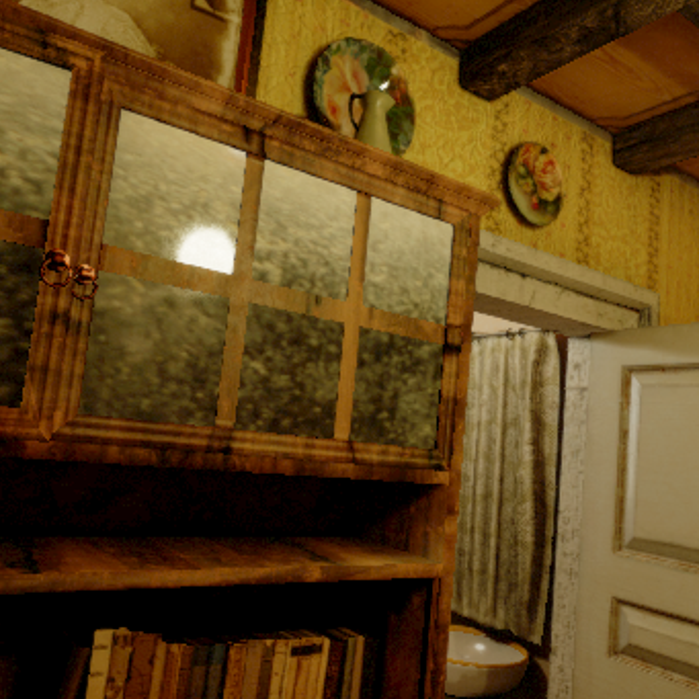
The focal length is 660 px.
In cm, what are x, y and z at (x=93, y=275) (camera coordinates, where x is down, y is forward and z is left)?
(-12, 104, 41)

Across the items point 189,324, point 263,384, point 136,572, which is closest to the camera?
point 136,572

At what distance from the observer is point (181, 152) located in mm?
1152

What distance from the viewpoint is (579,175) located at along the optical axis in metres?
2.57

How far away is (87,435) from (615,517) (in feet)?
6.75

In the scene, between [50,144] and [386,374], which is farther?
[386,374]

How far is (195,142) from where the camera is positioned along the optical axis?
1.17 m

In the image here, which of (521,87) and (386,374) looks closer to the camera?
(386,374)

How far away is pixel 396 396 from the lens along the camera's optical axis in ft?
4.60

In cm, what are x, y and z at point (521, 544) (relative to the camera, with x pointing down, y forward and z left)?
(108, 364, -94)

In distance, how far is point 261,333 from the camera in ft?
4.02

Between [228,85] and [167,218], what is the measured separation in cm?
74

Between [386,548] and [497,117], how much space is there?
1.54 meters

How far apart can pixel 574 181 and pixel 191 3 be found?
1.56 meters

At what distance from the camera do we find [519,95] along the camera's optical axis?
240 cm

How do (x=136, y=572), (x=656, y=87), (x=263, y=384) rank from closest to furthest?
1. (x=136, y=572)
2. (x=263, y=384)
3. (x=656, y=87)

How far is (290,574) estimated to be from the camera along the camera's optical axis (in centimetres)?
123

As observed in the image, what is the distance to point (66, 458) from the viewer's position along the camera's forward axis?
3.31ft

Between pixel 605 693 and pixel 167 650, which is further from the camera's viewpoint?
pixel 605 693

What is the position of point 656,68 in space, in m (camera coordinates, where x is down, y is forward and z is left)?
(-0.93, 2.25, -1.02)

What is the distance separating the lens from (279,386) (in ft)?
4.07

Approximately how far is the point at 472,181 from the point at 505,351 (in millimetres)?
1925

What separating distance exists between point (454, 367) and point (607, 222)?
151 cm
